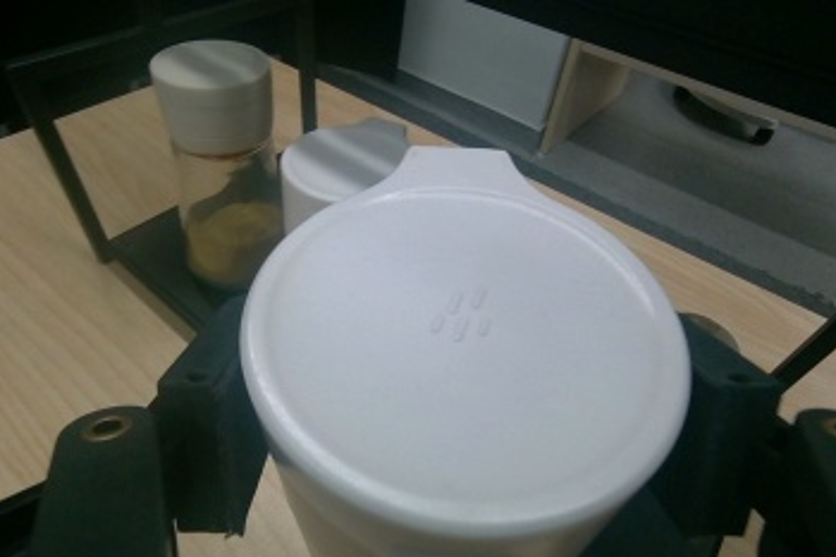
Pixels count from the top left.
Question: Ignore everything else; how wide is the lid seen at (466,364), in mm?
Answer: 63 mm

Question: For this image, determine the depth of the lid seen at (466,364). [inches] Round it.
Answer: 3 in

